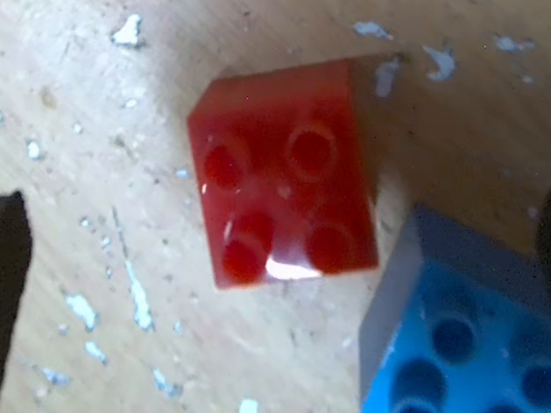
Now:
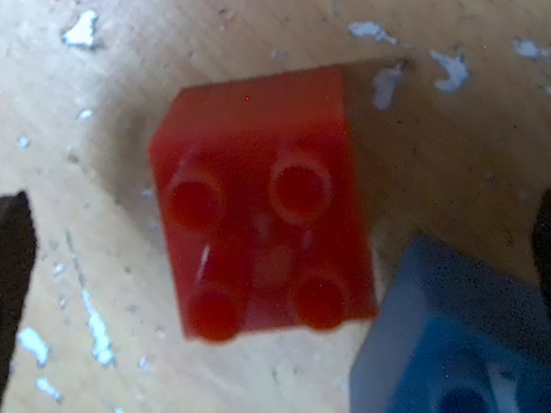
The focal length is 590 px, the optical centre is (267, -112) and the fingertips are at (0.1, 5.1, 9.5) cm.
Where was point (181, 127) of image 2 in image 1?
[212, 110]
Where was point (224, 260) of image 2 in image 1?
[249, 216]
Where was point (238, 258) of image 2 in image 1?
[261, 214]
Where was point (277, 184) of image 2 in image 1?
[293, 149]
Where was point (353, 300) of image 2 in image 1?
[357, 248]
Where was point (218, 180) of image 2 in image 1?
[244, 148]
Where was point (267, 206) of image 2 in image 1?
[285, 169]
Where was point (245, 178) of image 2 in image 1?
[267, 147]
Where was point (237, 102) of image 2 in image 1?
[260, 90]
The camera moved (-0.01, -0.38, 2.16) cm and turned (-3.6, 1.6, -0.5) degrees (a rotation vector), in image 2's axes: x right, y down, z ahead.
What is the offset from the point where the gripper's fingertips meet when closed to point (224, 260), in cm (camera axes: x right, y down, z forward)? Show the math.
Same point in image 1: (249, 216)
Lens distortion: small
With the camera's turn undone = (249, 216) rotated by (3.6, -1.6, 0.5) degrees = (231, 169)
Shift in y = 169 - 260 = -91 px
Pixels from centre = 169 - (-112) = 281 px
Depth = (focal length × move down - pixels from centre × move ahead) / shift = (590 × (-0.38) - 281 × 2.16) / (-91) = (-224.2 - 606.96) / (-91) = -831.16 / (-91) = 9.1 cm
Right of the camera ≈ -0.7 cm
Down from the camera ≈ 5.4 cm
Offset = (right, down, depth) - fingertips = (-0.7, 5.4, 9.1) - (0.1, 5.1, 9.5) = (-0.8, 0.3, -0.4) cm
Between the fingers? yes
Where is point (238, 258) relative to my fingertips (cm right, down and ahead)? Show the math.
Same point in image 1: (261, 214)
Lens distortion: small
With the camera's turn undone = (261, 214) rotated by (3.6, -1.6, 0.5) degrees = (242, 167)
Shift in y = 167 - 258 = -91 px
Pixels from centre = 167 - (-112) = 279 px
Depth = (focal length × move down - pixels from centre × move ahead) / shift = (590 × (-0.38) - 279 × 2.16) / (-91) = (-224.2 - 602.64) / (-91) = -826.84 / (-91) = 9.1 cm
Right of the camera ≈ -0.5 cm
Down from the camera ≈ 5.3 cm
Offset = (right, down, depth) - fingertips = (-0.5, 5.3, 9.1) - (0.1, 5.1, 9.5) = (-0.6, 0.2, -0.4) cm
Between the fingers? yes
